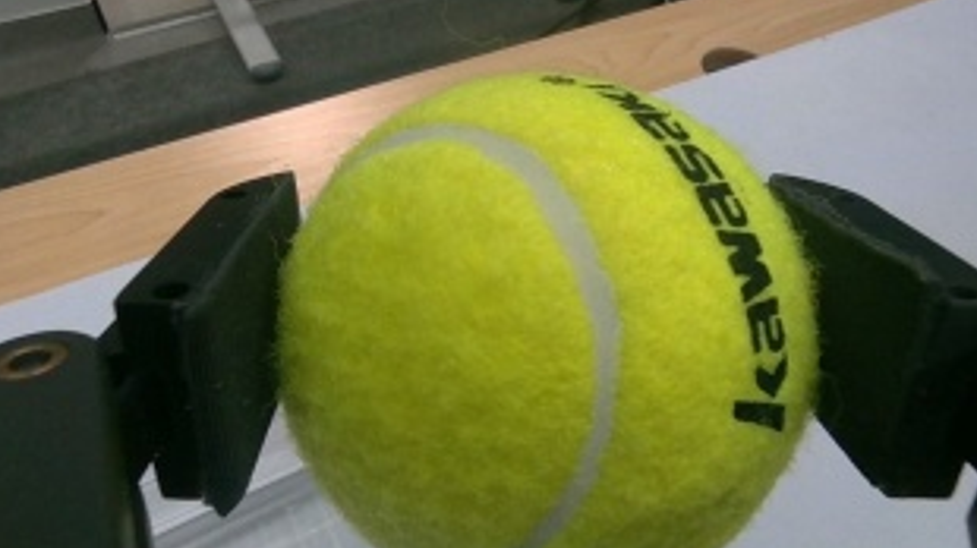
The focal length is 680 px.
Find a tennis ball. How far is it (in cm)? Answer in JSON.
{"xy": [546, 316], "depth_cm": 7.2}
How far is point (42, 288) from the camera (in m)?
0.323
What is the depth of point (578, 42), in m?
0.476
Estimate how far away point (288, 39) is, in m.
1.546
